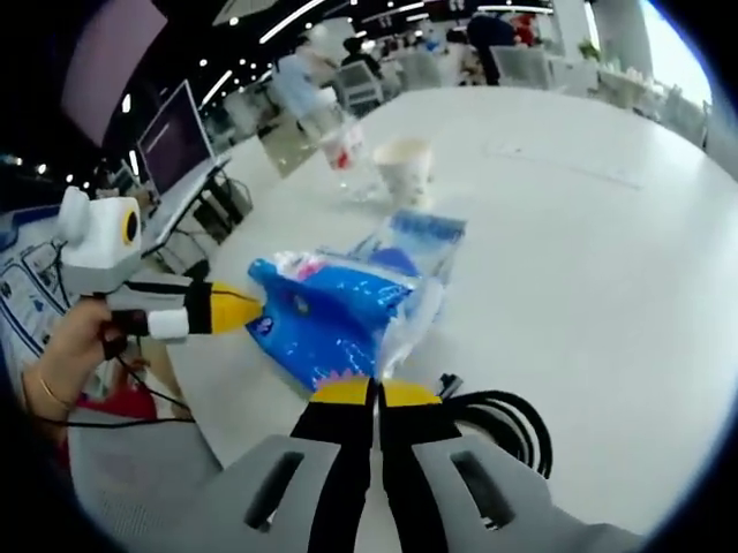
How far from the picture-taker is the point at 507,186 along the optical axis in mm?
279

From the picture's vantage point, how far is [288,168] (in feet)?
9.590

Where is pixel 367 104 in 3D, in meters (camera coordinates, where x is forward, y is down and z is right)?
(2.188, -1.806, -0.073)

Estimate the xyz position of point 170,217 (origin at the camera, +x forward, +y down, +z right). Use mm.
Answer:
(352, -109, -405)

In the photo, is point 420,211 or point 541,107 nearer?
point 420,211

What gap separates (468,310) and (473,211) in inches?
5.23

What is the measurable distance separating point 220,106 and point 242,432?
5.485 metres

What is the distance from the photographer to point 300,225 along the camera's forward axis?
0.382 m

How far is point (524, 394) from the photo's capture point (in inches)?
5.52

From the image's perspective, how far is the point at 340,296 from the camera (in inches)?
5.92

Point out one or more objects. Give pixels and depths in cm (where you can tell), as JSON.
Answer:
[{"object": "paper cup", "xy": [407, 169], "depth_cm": 25.0}, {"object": "water bottle", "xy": [343, 144]}, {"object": "crinkled blue plastic packet", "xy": [329, 323], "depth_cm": 15.8}, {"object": "coiled black cable", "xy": [495, 421]}]

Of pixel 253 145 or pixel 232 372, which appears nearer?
pixel 232 372

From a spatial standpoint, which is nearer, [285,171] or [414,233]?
[414,233]

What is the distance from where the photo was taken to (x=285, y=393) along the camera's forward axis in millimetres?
207

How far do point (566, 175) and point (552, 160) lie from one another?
0.151ft

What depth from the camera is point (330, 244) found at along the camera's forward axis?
0.321 m

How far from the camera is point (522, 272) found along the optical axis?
20.1 centimetres

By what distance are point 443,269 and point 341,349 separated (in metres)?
0.131
